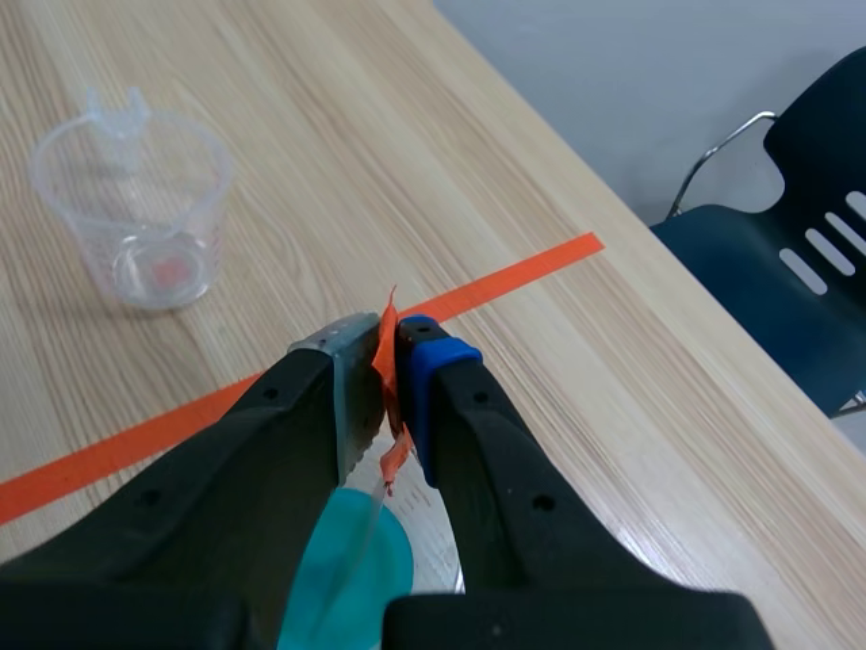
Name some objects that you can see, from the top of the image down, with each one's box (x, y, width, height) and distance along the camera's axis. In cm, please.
1. dark blue plastic chair: [654, 47, 212, 367], 99.7 cm
2. clear plastic cup: [31, 88, 200, 221], 36.6 cm
3. orange tape strip: [0, 233, 603, 292], 26.0 cm
4. teal round lid: [277, 489, 136, 161], 26.8 cm

